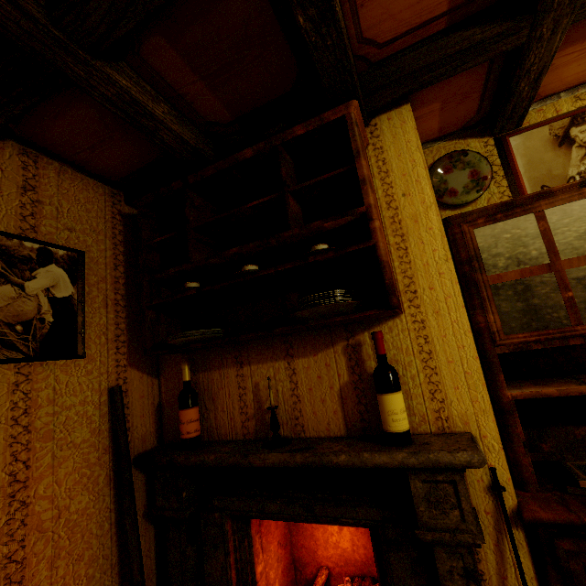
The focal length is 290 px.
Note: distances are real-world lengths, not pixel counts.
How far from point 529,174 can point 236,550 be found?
2693 mm

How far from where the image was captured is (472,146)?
189cm

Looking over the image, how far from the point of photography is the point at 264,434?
1.60 m

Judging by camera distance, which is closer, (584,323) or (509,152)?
(584,323)

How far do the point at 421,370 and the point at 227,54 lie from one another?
1.61 meters

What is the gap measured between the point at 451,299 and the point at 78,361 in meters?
1.87

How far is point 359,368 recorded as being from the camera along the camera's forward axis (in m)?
1.44

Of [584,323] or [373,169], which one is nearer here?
[584,323]

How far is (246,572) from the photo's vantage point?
1.56m

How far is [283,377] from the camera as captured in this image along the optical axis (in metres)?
1.60

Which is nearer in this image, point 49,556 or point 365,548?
point 49,556

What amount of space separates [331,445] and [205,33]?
180cm

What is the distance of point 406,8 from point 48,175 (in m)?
1.89

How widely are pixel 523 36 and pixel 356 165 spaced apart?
2.87 feet

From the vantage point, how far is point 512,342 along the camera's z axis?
1295mm

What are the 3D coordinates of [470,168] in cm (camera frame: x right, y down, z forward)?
(113, -80, 187)

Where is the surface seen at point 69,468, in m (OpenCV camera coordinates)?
(-1.06, 0.83, 1.38)

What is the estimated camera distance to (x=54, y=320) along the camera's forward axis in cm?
145

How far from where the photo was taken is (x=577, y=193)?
1248mm

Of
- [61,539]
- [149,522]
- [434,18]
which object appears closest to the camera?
[434,18]

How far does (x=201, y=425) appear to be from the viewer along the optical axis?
176 cm

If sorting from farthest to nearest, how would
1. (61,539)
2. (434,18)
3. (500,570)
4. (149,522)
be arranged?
(149,522)
(61,539)
(434,18)
(500,570)

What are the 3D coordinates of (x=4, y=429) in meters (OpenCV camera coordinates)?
(-1.19, 0.56, 1.21)
